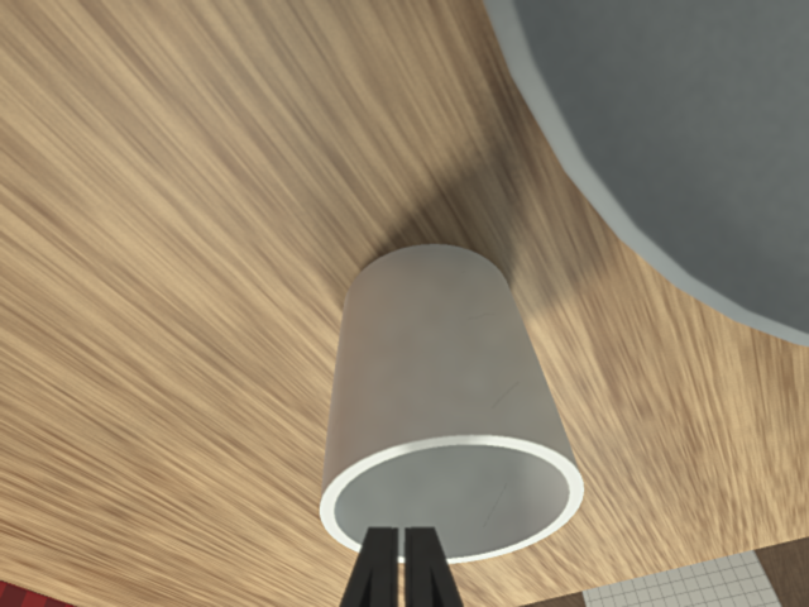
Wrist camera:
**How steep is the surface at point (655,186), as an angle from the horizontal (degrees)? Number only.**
72

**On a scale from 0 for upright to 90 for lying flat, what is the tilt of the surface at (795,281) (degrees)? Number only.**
17

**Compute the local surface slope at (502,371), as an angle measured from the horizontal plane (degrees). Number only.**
87

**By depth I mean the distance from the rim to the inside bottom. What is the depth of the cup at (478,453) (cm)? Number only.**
6.3

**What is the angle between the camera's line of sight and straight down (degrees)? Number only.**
43

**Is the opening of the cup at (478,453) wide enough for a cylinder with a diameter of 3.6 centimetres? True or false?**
true

